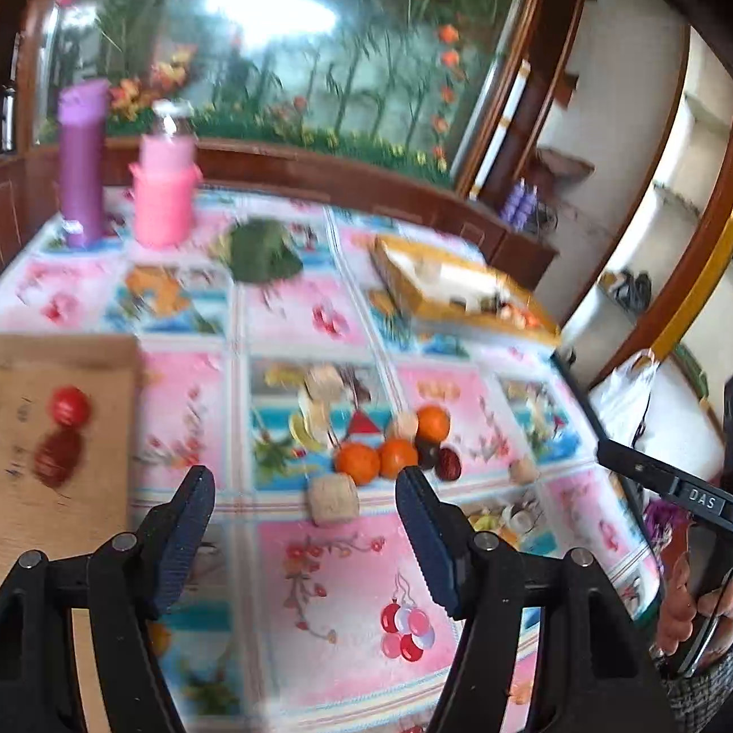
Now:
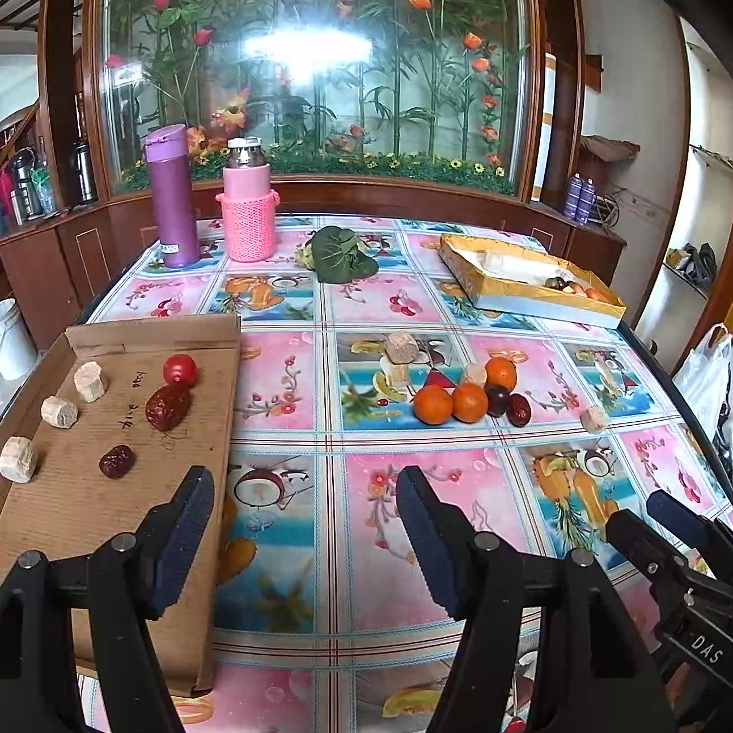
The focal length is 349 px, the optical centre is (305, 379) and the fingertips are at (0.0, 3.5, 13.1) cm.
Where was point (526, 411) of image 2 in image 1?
[456, 466]
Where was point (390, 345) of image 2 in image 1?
[313, 383]
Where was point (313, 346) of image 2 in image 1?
[222, 372]
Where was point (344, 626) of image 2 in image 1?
[272, 707]
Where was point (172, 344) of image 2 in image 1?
[63, 364]
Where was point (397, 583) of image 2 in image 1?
[321, 662]
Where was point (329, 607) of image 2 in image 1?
[253, 691]
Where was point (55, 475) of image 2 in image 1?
out of view
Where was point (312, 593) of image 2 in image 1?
[234, 678]
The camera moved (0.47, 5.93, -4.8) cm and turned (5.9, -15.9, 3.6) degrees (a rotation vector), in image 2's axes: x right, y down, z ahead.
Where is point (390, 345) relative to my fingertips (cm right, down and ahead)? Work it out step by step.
In image 1: (313, 383)
Lens distortion: small
With the camera's turn undone = (313, 383) rotated by (-5.9, 15.9, -3.6) degrees = (415, 417)
Shift in y = 417 − 345 = 72 px
Pixels from centre = 417 − 379 = 38 px
Depth = (focal length × move down − pixels from centre × move ahead) ÷ shift = (349 × 5.93 − 38 × (-4.8)) ÷ 72 = (2069.57 − (-182.4)) ÷ 72 = 2251.97 ÷ 72 = 31.3 cm
Right of the camera ≈ 7.8 cm
Down from the camera ≈ -3.1 cm
From the fingertips = (right, down, depth) − fingertips = (7.8, -3.1, 31.3) − (0.0, 3.5, 13.1) = (7.8, -6.6, 18.2) cm
Would the fingertips close on that exact spot? no
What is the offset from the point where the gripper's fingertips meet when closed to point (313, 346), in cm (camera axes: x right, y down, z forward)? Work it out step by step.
In image 1: (222, 372)
Lens distortion: small
With the camera's turn undone = (222, 372) rotated by (-5.9, 15.9, -3.6) degrees = (321, 410)
Shift in y = 410 − 346 = 64 px
Pixels from centre = 410 − 379 = 31 px
Depth = (focal length × move down − pixels from centre × move ahead) ÷ shift = (349 × 5.93 − 31 × (-4.8)) ÷ 64 = (2069.57 − (-148.8)) ÷ 64 = 2218.37 ÷ 64 = 34.7 cm
Right of the camera = (x − centre x) × depth ÷ focal length = (313 − 305) × 34.7 ÷ 349 = 0.8 cm
Down from the camera = (y − centre y) × depth ÷ focal length = (346 − 379) × 34.7 ÷ 349 = -3.3 cm
From the fingertips = (right, down, depth) − fingertips = (0.8, -3.3, 34.7) − (0.0, 3.5, 13.1) = (0.8, -6.8, 21.6) cm
Would the fingertips close on that exact spot? no
